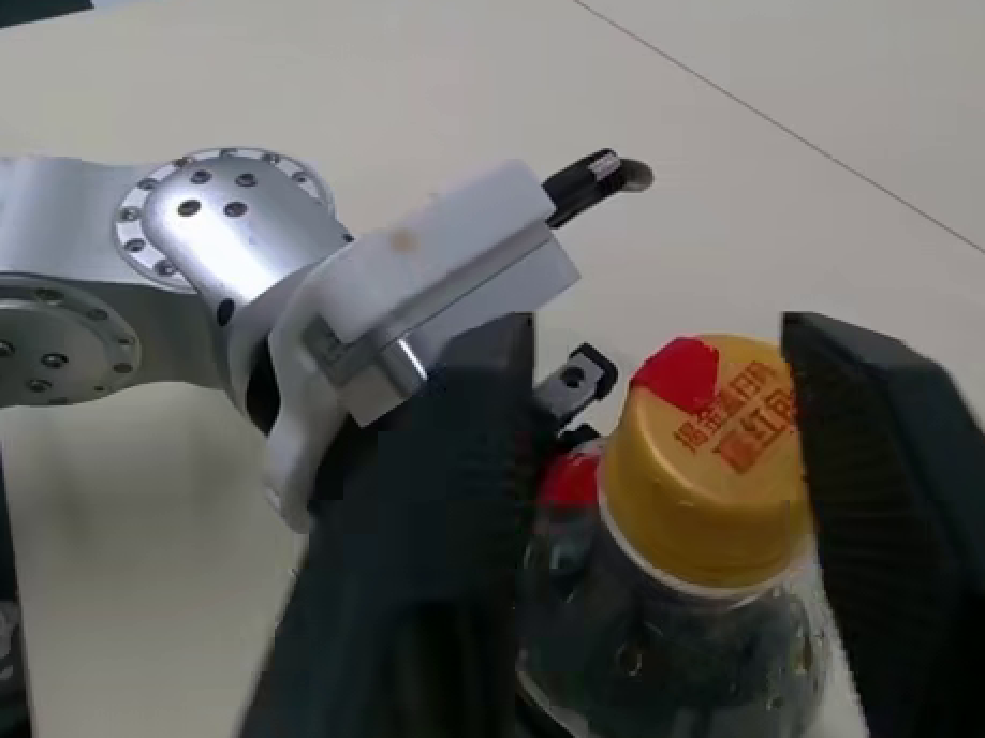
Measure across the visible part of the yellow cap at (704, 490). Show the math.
Physical size ≈ 3.4 cm
Endpoints: (684, 340), (718, 587)
Apparent size = √((718 − 684)² + (587 − 340)²) = 249 px
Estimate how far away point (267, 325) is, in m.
0.203
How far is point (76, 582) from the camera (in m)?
0.269
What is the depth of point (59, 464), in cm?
30.3
